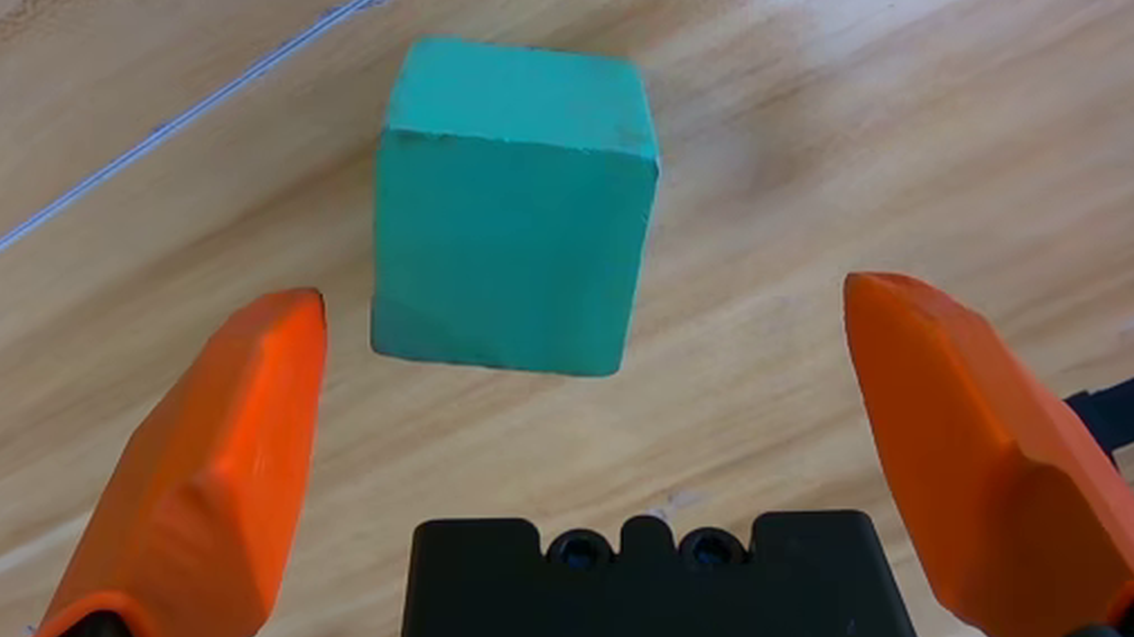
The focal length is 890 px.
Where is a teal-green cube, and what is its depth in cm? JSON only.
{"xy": [516, 205], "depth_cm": 12.7}
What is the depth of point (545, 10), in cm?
15.2
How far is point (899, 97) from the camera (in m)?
0.160
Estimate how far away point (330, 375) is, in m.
0.197
